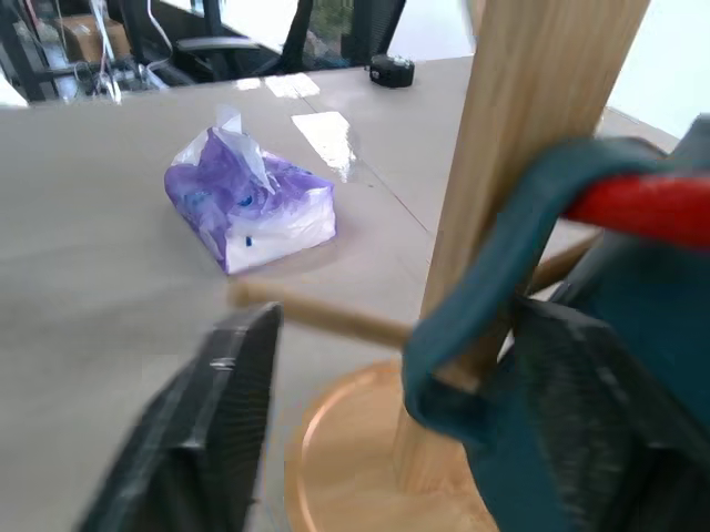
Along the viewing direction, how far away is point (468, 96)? 8.9 centimetres
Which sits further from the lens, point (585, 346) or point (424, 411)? Point (424, 411)
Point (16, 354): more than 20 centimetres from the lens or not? Yes
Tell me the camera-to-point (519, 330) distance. 9.2 centimetres
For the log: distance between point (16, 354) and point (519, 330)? 30.1 centimetres
